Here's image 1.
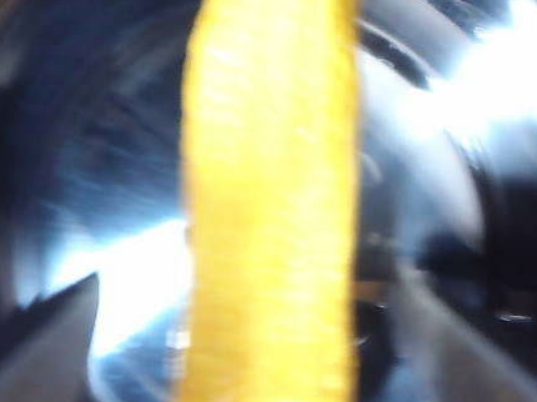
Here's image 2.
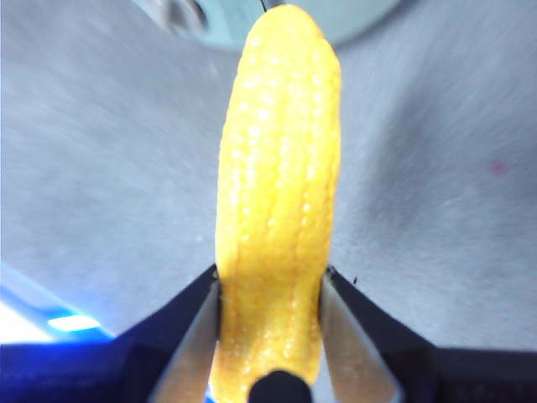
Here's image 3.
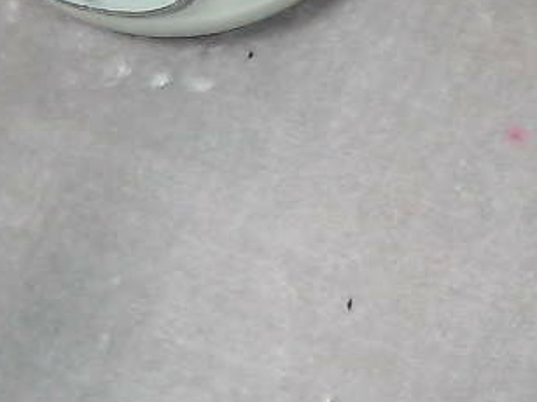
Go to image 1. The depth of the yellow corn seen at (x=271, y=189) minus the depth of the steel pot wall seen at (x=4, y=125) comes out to -35mm.
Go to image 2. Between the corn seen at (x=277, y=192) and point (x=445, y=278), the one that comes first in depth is the corn seen at (x=277, y=192).
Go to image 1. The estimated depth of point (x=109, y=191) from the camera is 176mm.
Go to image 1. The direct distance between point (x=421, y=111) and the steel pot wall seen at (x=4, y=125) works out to 120mm.
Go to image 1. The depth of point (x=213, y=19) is 126mm.
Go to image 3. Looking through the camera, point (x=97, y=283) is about 414mm away.
